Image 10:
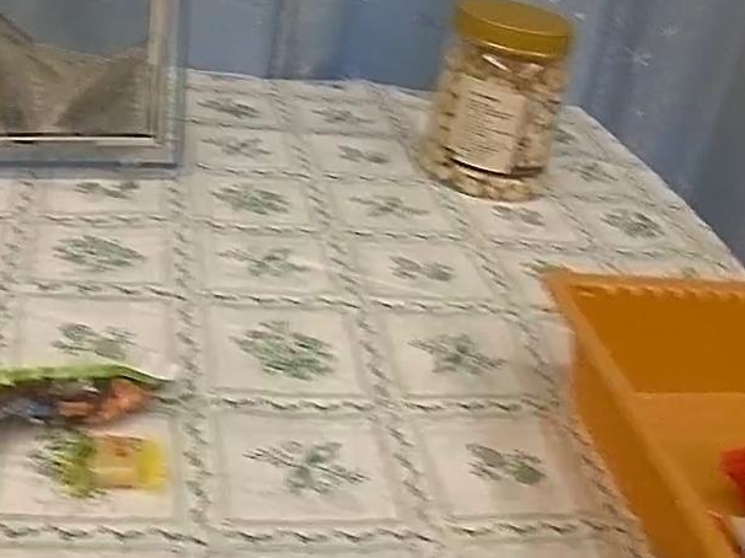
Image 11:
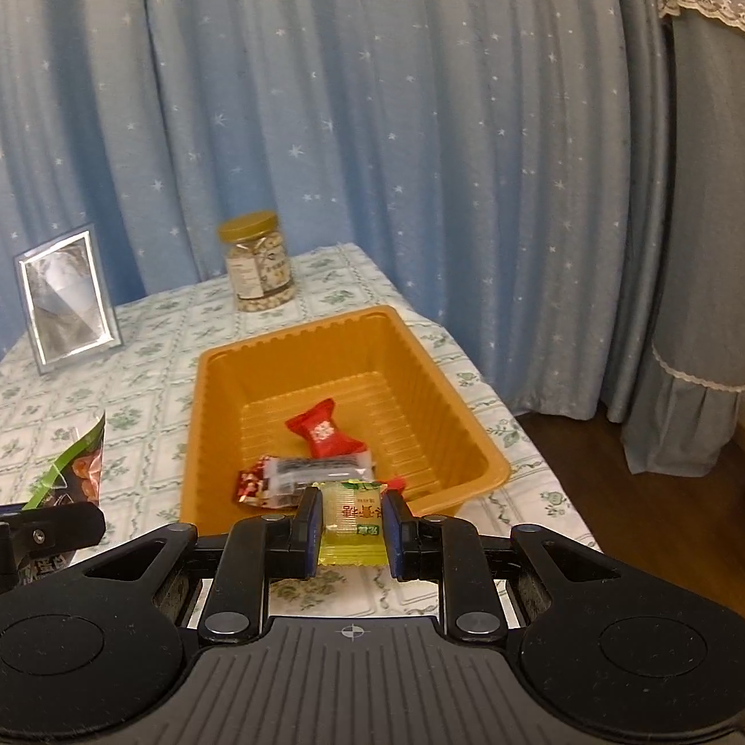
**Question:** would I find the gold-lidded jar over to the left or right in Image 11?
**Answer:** left

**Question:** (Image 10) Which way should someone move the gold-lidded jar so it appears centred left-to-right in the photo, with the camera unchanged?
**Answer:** left

